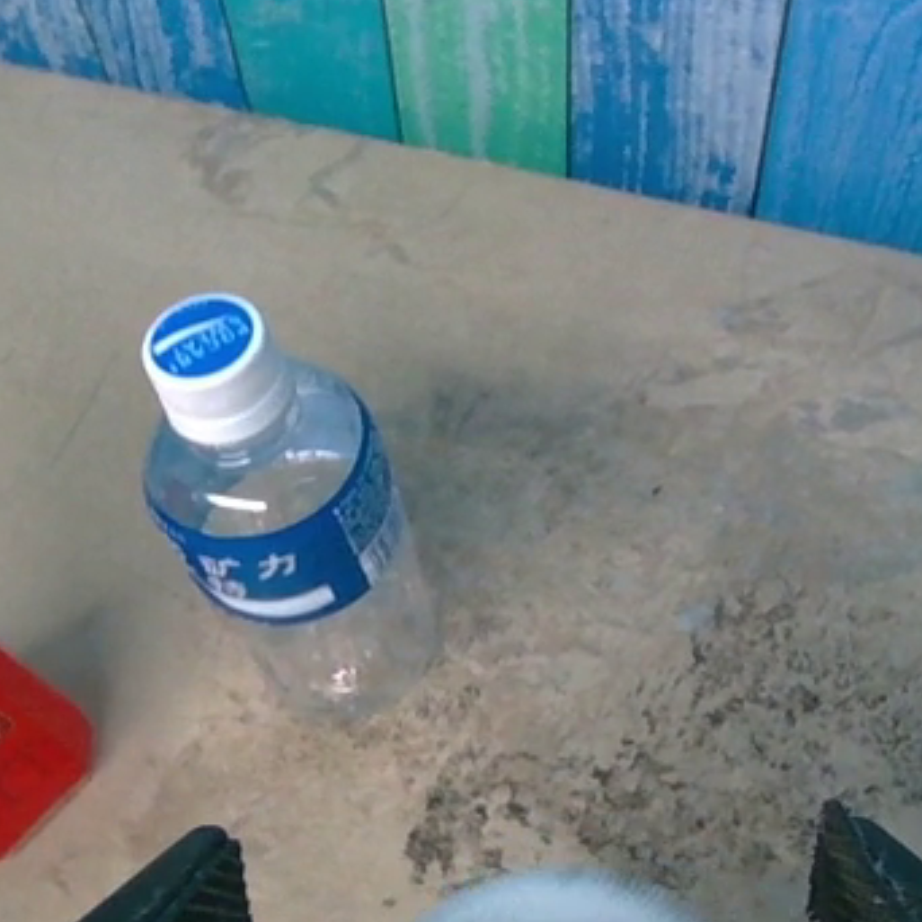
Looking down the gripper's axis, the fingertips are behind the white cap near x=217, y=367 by 158 millimetres.
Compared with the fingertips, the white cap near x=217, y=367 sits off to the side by 71 millimetres to the left.
